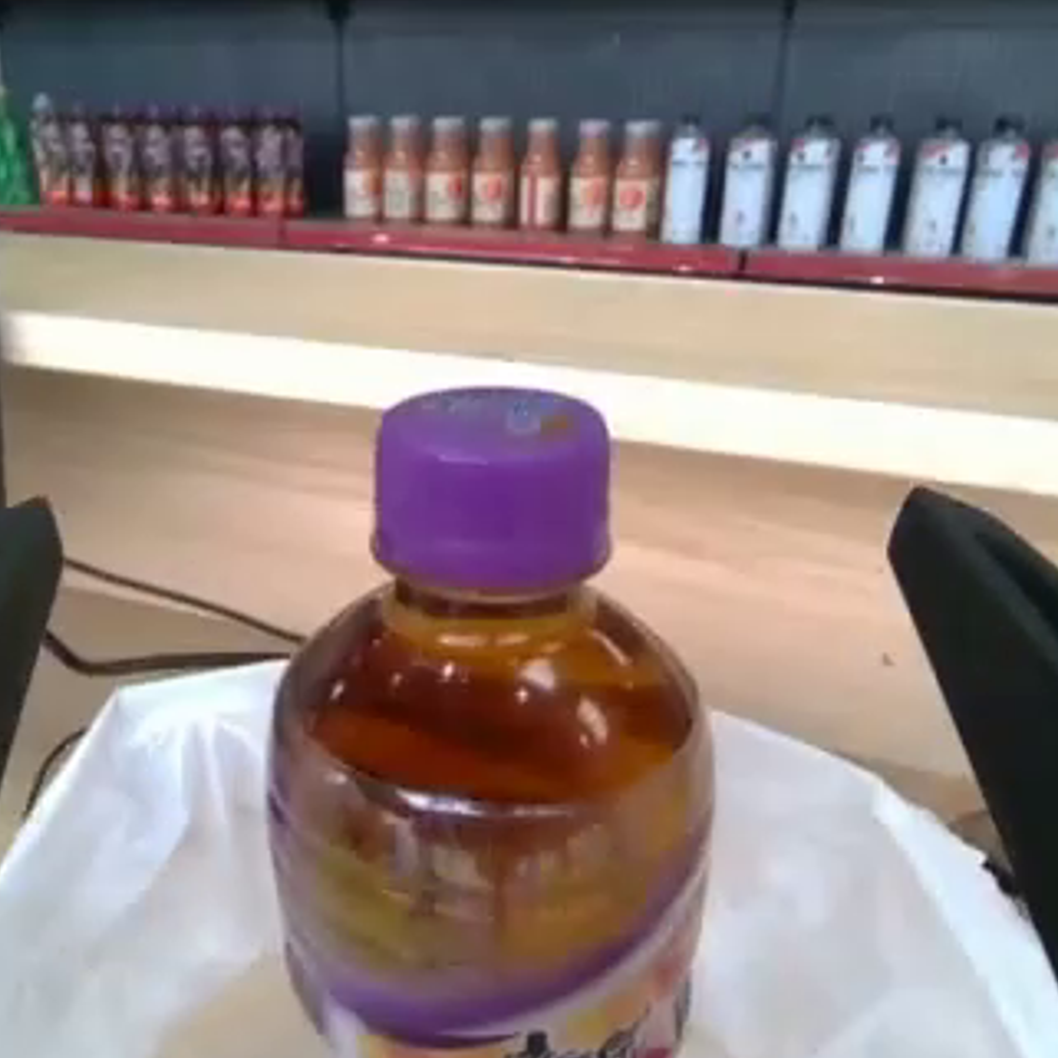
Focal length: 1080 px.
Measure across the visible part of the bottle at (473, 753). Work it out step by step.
Physical size ≈ 6.1 cm
Edges: (268, 753), (713, 753)
Size in the image = 713 - 268 = 445 px
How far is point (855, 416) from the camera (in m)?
0.271
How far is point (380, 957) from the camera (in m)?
0.140
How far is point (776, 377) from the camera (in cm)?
29.0
